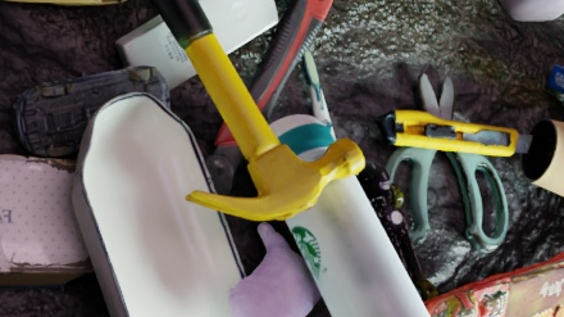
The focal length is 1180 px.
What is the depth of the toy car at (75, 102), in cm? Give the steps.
Edges: (16, 130), (168, 98)
Real size ≈ 11.8 cm
Apparent size = √((168 − 16)² + (130 − 98)²) = 155 px
Depth = focal length × real size / apparent size = 1180 × 11.8 / 155 = 89.8 cm
